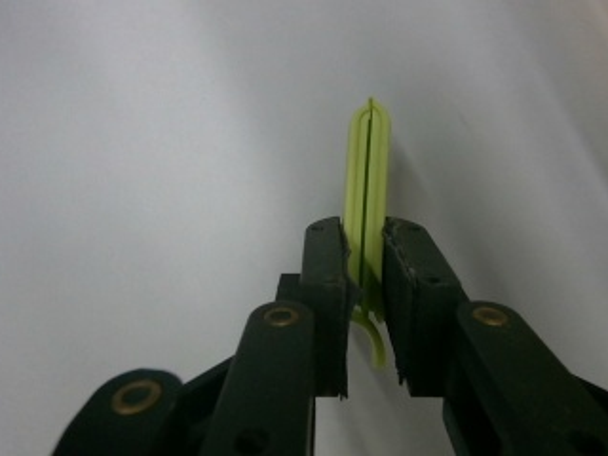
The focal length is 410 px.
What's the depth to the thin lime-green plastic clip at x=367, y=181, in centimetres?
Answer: 8.4
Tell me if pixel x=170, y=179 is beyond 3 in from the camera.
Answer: yes
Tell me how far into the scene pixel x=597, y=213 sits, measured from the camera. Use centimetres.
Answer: 13.0
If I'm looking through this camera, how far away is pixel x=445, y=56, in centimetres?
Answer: 14.0
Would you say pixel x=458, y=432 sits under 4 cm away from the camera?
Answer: no
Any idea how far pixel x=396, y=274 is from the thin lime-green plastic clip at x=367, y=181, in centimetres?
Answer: 2.0
